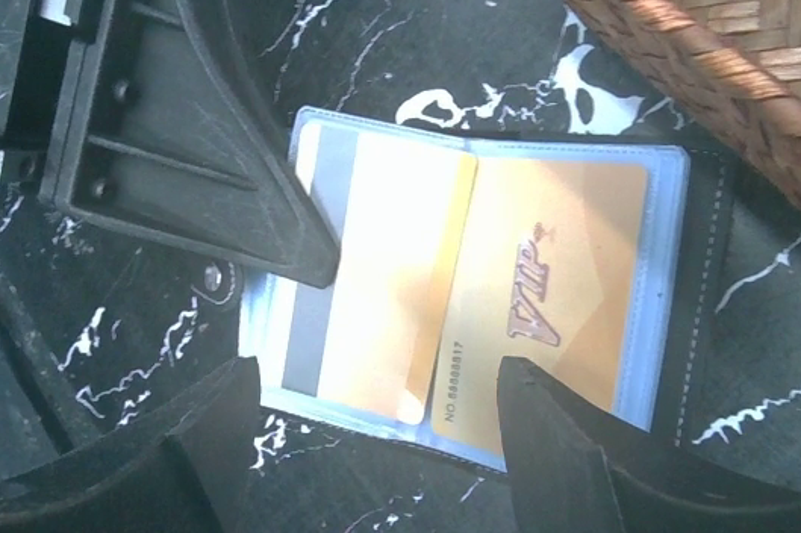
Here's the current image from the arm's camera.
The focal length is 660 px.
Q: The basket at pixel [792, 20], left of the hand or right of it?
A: I'd say right.
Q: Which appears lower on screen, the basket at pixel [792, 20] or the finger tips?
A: The finger tips are lower in the shot.
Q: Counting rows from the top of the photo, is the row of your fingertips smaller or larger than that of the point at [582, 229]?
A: The row number is larger for the fingertips.
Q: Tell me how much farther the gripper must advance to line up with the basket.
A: 0.07 metres ahead.
